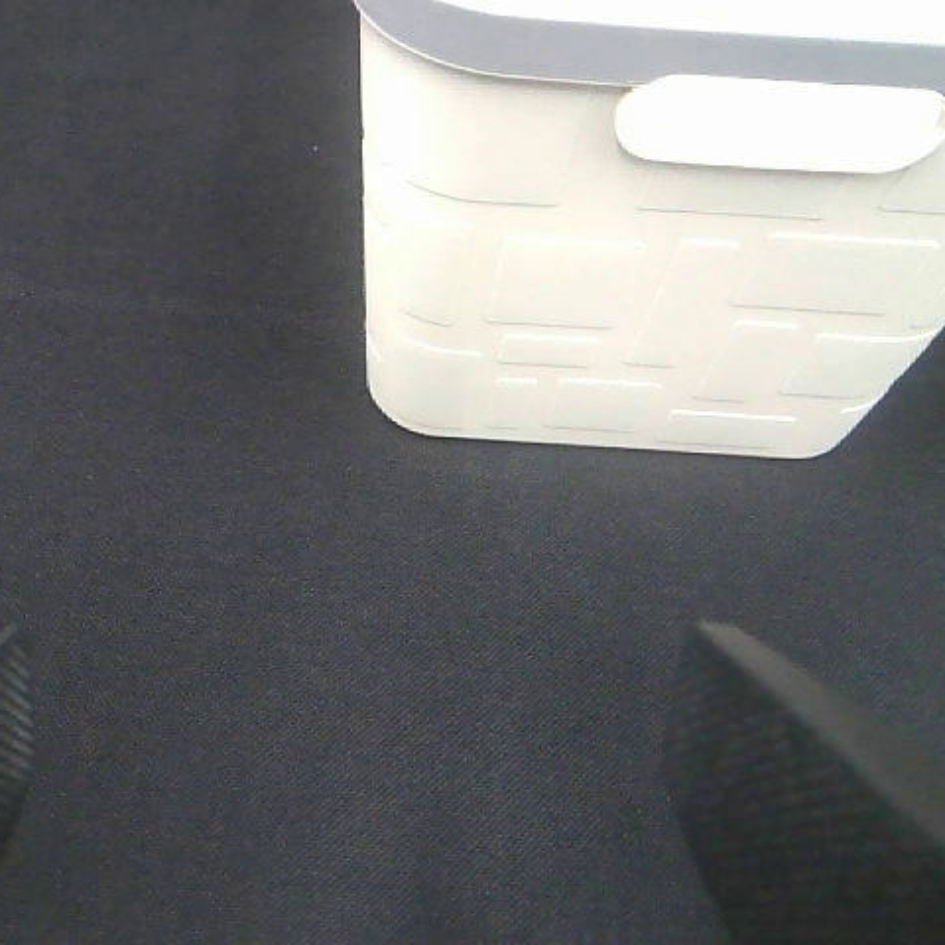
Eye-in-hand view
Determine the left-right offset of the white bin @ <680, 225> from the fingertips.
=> Right: 107 millimetres.
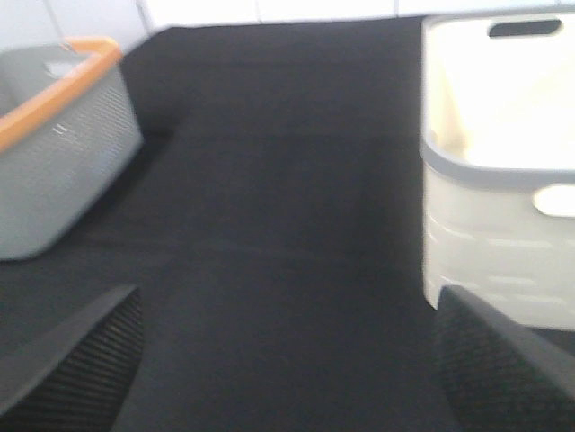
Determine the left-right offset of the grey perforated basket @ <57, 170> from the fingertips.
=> Left: 231 millimetres.
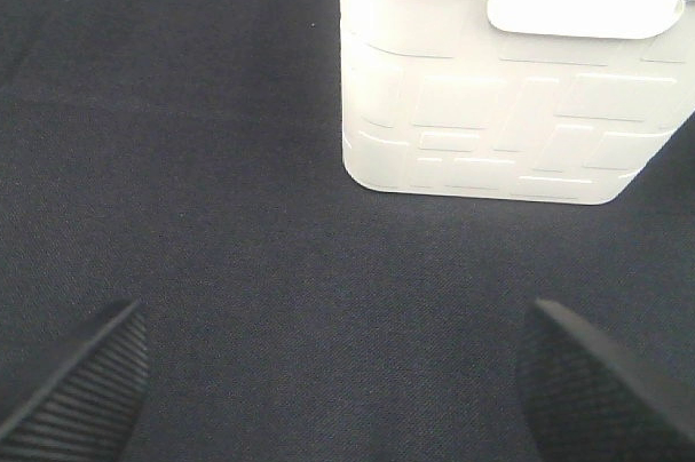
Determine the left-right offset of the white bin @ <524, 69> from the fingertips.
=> Right: 107 millimetres.
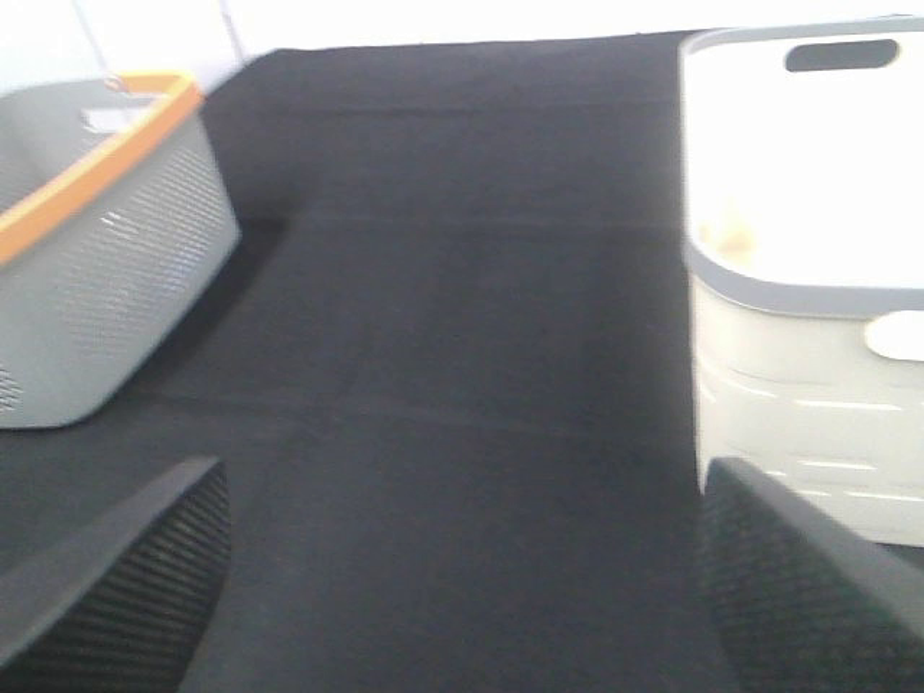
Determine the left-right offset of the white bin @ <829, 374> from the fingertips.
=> Right: 184 millimetres.
